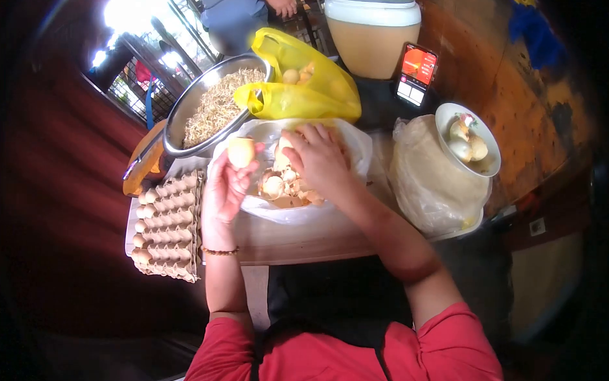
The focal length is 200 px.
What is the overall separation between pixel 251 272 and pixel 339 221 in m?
1.018

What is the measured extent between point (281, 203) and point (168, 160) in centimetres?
49.7

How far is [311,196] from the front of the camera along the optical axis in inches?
13.70

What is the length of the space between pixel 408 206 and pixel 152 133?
910 millimetres

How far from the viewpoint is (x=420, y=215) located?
28.0 centimetres

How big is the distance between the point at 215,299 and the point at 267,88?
0.400 meters

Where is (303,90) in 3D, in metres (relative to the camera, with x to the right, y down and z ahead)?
(-0.002, -0.190, 0.346)

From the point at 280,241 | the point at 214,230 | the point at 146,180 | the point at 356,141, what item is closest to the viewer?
the point at 214,230

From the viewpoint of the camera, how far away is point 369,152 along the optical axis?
32.7 cm

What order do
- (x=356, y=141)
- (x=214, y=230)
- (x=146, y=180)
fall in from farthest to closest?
1. (x=146, y=180)
2. (x=356, y=141)
3. (x=214, y=230)

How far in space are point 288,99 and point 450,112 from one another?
0.999 ft

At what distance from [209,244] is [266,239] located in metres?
0.128

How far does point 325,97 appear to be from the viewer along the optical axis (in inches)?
14.43

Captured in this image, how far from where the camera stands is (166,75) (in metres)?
1.651

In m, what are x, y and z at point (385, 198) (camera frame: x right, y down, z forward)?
(0.168, 0.017, 0.388)

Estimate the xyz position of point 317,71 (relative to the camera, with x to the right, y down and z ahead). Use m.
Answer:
(0.027, -0.241, 0.352)

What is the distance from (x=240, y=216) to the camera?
44.0 cm

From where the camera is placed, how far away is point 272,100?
0.333 m

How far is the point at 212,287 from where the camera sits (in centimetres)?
31.0

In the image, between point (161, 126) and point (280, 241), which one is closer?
point (280, 241)

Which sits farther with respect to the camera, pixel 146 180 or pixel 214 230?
pixel 146 180

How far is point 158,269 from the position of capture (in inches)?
15.74
